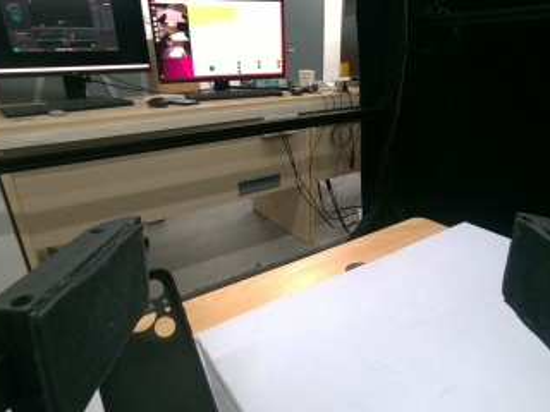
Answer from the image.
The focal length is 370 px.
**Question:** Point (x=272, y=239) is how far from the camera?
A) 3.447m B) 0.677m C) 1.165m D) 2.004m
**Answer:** D)

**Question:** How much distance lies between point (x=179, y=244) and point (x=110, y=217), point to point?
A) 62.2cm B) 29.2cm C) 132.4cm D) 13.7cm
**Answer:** A)

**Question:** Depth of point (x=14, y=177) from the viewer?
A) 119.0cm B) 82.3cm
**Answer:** A)

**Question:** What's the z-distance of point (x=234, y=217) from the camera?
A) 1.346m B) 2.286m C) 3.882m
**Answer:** B)

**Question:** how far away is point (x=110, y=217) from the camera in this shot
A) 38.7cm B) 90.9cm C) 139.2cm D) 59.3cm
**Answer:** C)

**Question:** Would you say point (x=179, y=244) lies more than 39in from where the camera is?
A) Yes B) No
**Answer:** A)

